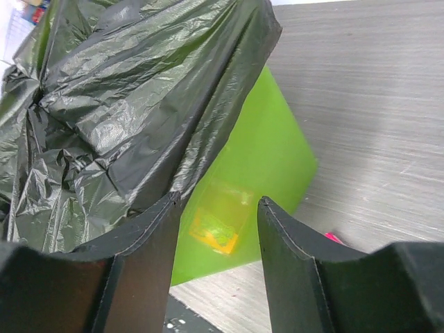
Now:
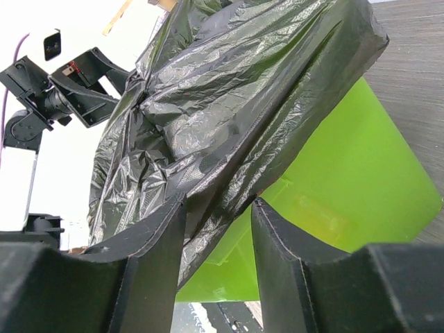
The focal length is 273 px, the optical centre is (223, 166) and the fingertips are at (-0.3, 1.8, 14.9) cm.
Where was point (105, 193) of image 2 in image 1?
[15, 207]
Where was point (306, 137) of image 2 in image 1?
[241, 105]
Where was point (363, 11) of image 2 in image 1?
[268, 1]
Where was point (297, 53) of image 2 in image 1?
[224, 34]
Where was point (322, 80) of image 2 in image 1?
[250, 55]
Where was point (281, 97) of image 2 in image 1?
[220, 70]
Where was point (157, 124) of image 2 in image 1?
[68, 121]
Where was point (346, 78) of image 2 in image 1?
[263, 54]
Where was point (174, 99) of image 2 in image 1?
[89, 90]
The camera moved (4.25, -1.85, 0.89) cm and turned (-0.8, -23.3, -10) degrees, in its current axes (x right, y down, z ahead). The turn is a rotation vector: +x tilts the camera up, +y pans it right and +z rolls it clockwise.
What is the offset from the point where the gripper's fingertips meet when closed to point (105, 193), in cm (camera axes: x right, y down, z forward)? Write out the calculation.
Same point in image 1: (15, 207)
Lens distortion: small
With the camera's turn undone = (15, 207) rotated by (0.8, 23.3, 10) degrees = (152, 175)
Shift in x = 152 - 105 = 47 px
Pixels from centre = 152 - 223 = -71 px
Depth = (focal length · move right - pixels from centre · move ahead) / shift = (273 · 4.25 - (-71) · 0.89) / 47 = (1160.25 - (-63.19)) / 47 = 1223.44 / 47 = 26.0 cm
Right of the camera = (x - centre x) · depth / focal length = (105 - 223) · 26.0 / 273 = -11.2 cm
Down from the camera = (y - centre y) · depth / focal length = (193 - 166) · 26.0 / 273 = 2.6 cm
From the fingertips = (right, down, depth) - fingertips = (-11.2, 2.6, 26.0) - (-0.3, 1.8, 14.9) = (-10.9, 0.8, 11.1) cm
If I closed now, would that point be between the fingertips? no
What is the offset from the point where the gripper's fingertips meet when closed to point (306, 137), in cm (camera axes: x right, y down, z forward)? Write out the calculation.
Same point in image 1: (241, 105)
Lens distortion: small
With the camera's turn undone = (241, 105) rotated by (0.8, 23.3, 10) degrees = (375, 108)
Shift in x = 375 - 306 = 69 px
Pixels from centre = 375 - 223 = 152 px
Depth = (focal length · move right - pixels from centre · move ahead) / shift = (273 · 4.25 - 152 · 0.89) / 69 = (1160.25 - 135.28) / 69 = 1024.97 / 69 = 14.9 cm
Right of the camera = (x - centre x) · depth / focal length = (306 - 223) · 14.9 / 273 = 4.5 cm
Down from the camera = (y - centre y) · depth / focal length = (137 - 166) · 14.9 / 273 = -1.6 cm
From the fingertips = (right, down, depth) - fingertips = (4.5, -1.6, 14.9) - (-0.3, 1.8, 14.9) = (4.8, -3.4, 0.0) cm
If I closed now, would that point be between the fingertips? no
